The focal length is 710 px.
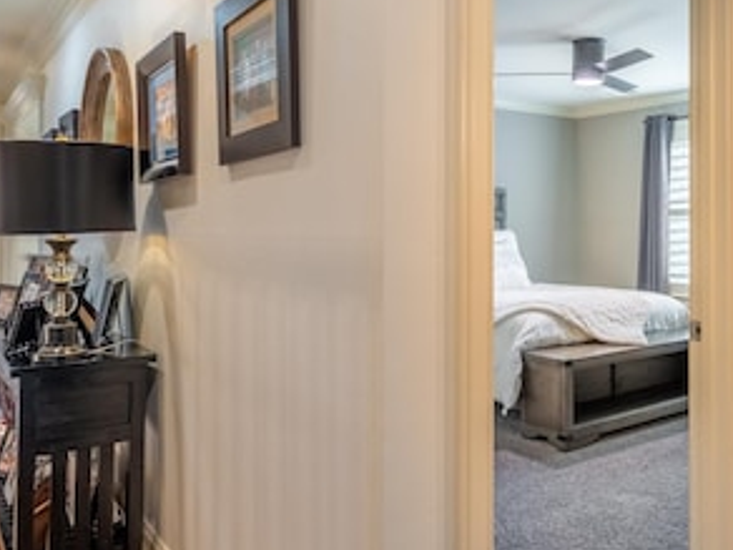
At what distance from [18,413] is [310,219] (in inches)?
53.3

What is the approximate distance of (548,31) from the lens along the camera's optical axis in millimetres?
4391

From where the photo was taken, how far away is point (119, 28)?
3.04 meters

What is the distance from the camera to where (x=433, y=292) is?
1314 mm

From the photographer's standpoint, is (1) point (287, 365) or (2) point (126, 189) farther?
(2) point (126, 189)

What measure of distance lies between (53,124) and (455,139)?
3797 millimetres

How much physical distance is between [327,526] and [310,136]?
796 millimetres

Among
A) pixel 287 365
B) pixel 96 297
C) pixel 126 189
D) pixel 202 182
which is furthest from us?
pixel 96 297

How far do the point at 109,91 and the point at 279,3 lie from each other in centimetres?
180

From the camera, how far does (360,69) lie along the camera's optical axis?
51.8 inches

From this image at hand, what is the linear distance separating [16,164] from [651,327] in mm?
3737

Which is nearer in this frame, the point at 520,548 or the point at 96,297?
the point at 520,548

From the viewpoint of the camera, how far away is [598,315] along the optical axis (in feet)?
14.2

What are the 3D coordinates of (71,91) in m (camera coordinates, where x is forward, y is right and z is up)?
(3.98, -1.51, 0.99)

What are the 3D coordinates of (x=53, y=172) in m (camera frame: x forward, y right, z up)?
(2.39, -0.95, 0.34)

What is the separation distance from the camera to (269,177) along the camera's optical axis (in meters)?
1.72

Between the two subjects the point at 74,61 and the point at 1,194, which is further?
the point at 74,61

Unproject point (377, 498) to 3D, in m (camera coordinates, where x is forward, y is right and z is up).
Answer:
(1.31, 0.03, -0.39)

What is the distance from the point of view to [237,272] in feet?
6.36

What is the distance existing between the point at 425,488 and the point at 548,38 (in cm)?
398

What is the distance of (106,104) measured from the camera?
10.5ft

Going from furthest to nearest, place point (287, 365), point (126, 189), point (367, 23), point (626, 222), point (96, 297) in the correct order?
point (626, 222)
point (96, 297)
point (126, 189)
point (287, 365)
point (367, 23)

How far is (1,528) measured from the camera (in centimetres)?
294
